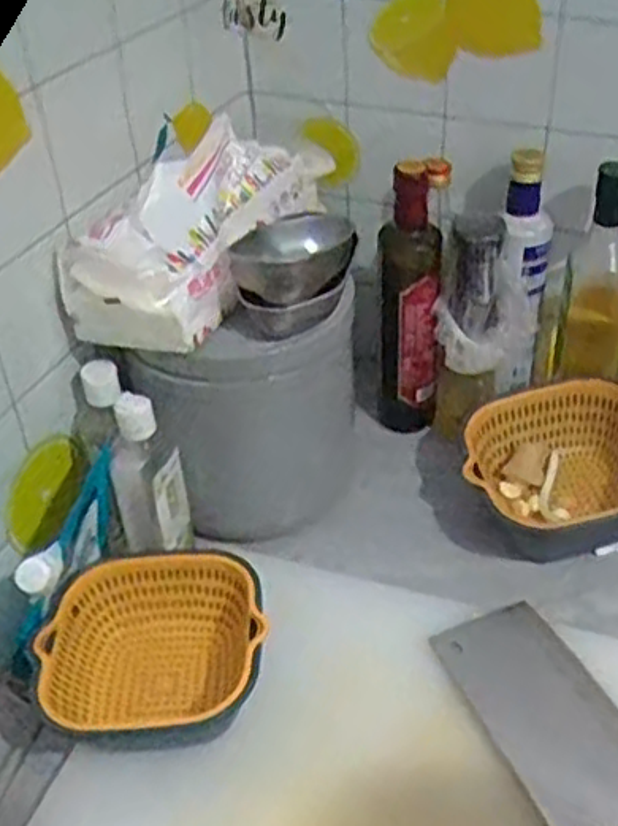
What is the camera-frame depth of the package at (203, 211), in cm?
73.0
